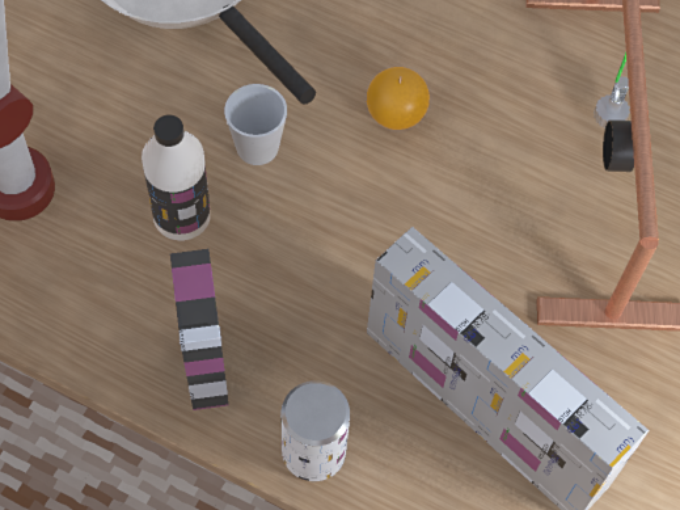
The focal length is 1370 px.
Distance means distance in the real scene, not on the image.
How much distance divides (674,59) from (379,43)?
35.1 centimetres

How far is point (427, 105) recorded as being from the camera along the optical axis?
5.145 feet

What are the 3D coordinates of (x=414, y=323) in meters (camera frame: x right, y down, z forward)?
(0.073, 0.067, 1.357)

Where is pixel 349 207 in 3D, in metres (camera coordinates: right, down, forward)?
(0.010, -0.053, 1.550)

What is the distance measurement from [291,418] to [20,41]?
2.060 feet

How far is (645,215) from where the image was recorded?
1343mm

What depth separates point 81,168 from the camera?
156.2 centimetres

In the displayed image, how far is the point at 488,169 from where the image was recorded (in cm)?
157.7

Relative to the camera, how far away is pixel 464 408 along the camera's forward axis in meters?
1.413

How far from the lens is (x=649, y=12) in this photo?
1.679m

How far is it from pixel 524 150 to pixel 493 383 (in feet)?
1.236

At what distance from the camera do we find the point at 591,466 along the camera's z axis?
4.159 ft

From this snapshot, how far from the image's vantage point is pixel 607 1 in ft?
5.487

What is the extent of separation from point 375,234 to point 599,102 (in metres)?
0.297

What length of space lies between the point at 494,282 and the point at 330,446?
309mm

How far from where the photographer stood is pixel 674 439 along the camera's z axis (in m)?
1.440

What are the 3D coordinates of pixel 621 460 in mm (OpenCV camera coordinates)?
(255, 186, 1255)
